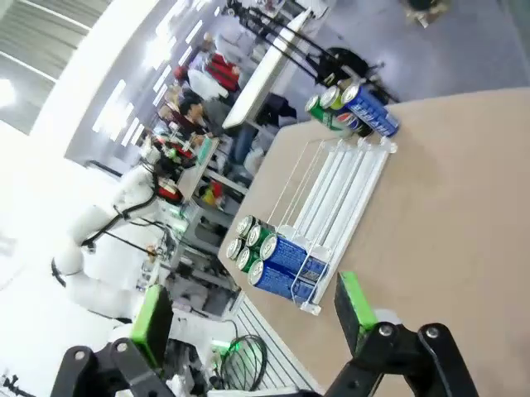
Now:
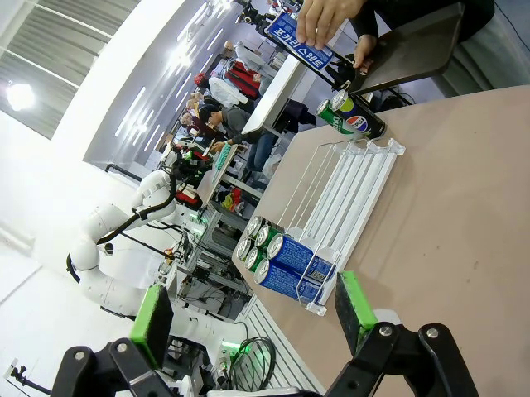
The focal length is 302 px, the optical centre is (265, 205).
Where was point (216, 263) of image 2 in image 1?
[199, 259]
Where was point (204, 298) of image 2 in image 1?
[187, 295]
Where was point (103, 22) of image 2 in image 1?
[83, 15]
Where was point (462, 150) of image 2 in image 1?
[456, 151]
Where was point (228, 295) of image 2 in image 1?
[212, 291]
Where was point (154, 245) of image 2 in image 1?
[136, 242]
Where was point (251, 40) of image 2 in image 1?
[230, 33]
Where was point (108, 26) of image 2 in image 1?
[87, 19]
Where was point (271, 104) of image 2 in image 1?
[253, 98]
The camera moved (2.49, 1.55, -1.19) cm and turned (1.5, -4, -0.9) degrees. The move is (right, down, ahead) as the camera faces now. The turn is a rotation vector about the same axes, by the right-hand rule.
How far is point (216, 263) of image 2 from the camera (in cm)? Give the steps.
In image 1: (199, 259)
Lens distortion: small
Corrected for the turn = (199, 259) rotated by (-1.5, 4, 0.9) degrees = (220, 266)
Shift in x = 220 - 216 = 4 px, too small to triangulate
Depth ≈ 305.2 cm
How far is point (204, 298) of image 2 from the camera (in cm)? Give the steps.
In image 1: (187, 295)
Lens distortion: small
Corrected for the turn = (187, 295) rotated by (-1.5, 4, 0.9) degrees = (207, 301)
Shift in x = 207 - 204 = 3 px, too small to triangulate
Depth ≈ 320.9 cm
